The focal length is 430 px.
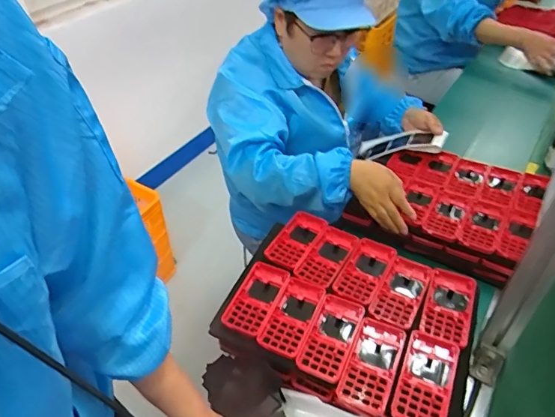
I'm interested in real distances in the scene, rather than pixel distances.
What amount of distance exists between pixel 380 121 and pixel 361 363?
2.367 feet

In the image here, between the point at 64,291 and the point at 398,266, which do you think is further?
the point at 398,266

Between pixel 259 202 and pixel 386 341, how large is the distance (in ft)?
1.359

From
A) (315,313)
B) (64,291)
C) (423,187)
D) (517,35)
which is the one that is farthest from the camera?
(517,35)

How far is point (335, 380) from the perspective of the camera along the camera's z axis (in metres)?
0.579

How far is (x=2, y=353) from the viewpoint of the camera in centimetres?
30.1

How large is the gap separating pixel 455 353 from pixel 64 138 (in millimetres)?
553

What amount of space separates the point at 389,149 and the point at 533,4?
4.878ft

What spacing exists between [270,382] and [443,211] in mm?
495

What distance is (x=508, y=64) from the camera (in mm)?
1591

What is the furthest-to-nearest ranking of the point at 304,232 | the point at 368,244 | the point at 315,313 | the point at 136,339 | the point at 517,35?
the point at 517,35 > the point at 304,232 > the point at 368,244 > the point at 315,313 > the point at 136,339

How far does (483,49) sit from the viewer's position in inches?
65.45

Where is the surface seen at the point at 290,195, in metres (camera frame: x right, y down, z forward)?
(0.025, -0.026, 0.876)

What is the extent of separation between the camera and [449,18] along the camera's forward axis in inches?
64.76

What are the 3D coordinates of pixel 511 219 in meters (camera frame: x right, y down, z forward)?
(0.449, 0.021, 0.854)

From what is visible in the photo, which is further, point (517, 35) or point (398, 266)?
point (517, 35)

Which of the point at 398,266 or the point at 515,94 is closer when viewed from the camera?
the point at 398,266

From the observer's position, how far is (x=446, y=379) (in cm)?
58.5

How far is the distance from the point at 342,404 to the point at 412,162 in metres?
0.575

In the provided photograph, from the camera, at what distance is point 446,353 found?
60.6cm

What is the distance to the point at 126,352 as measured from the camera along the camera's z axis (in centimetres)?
43.4

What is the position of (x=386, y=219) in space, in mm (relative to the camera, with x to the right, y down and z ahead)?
(205, 21, 832)

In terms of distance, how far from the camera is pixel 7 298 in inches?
10.80
